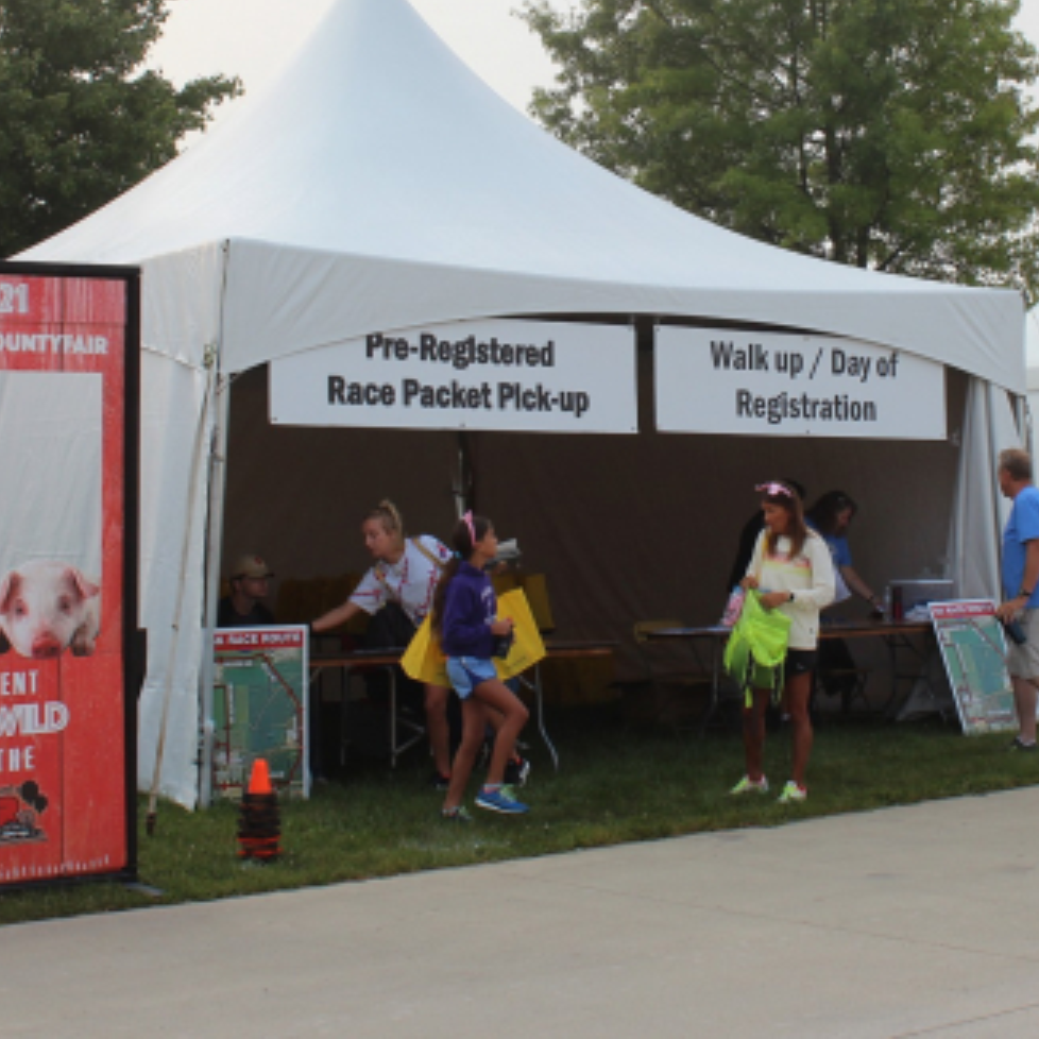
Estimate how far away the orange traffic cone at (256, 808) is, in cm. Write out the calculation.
Opposite edges: (259, 757), (259, 859)
Real span ≈ 39.7 cm
Span in the image = 859 − 757 = 102 px
Focal length ≈ 1890 px
Distance from the camera = focal length × real span / span in the image = 1890 × 39.7 / 102 = 735.6 cm
